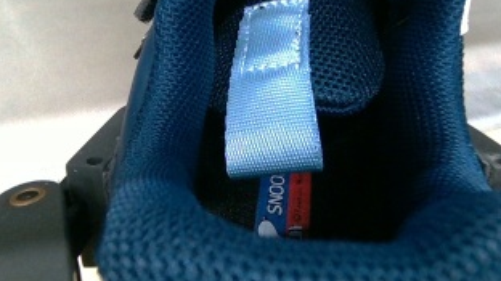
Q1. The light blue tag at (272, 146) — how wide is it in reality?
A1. 1.7 cm

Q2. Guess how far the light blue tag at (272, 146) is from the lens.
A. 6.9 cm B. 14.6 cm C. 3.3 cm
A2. A

